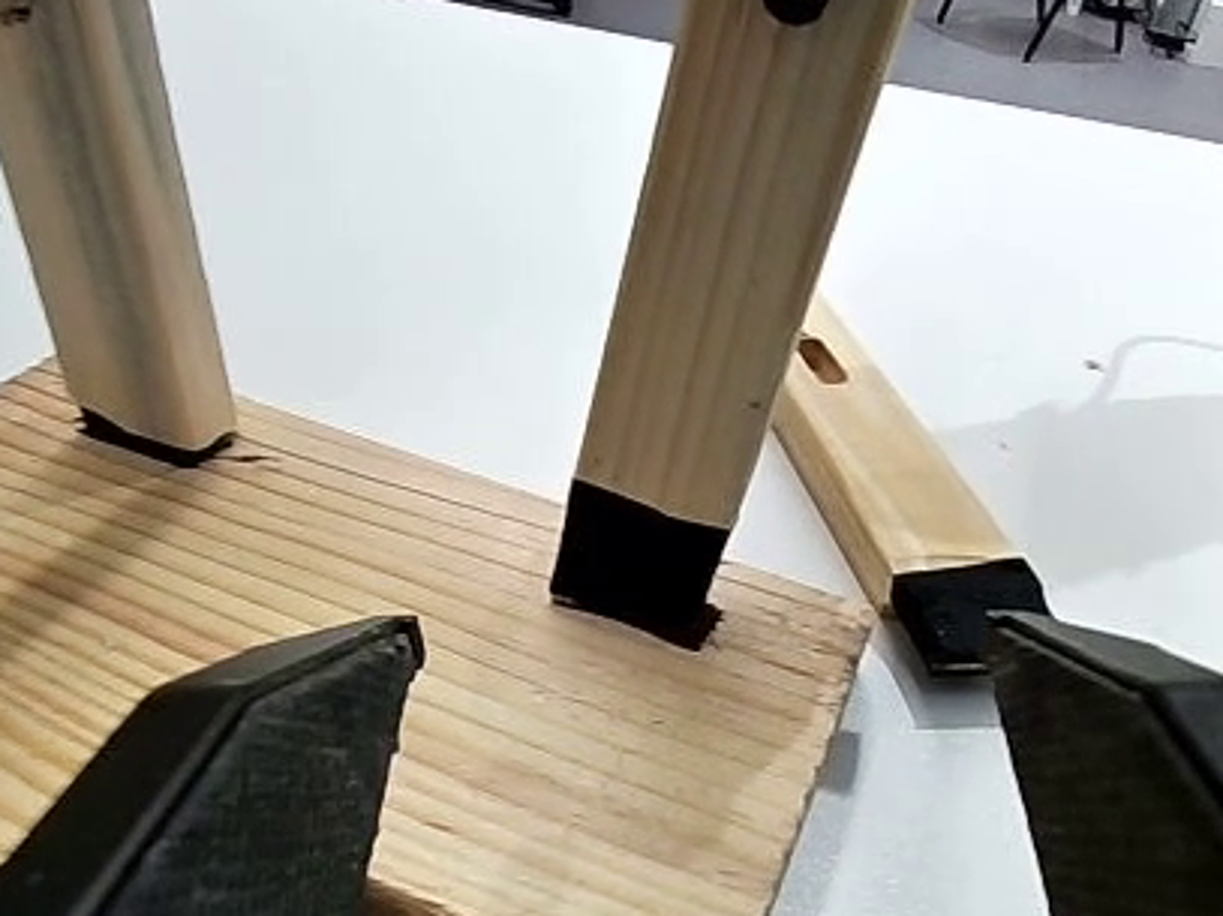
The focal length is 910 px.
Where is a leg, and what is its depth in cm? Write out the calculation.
Position in the image: (770, 100)
Edge pixels: (649, 163), (835, 223)
Size in pixels = √((835 − 649)² + (223 − 163)²) = 195 px
Real size ≈ 3.6 cm
Depth = focal length × real size / size in pixels = 910 × 3.6 / 195 = 16.8 cm
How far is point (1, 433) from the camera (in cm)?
22.6
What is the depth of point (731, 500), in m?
0.191
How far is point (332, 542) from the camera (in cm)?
21.8
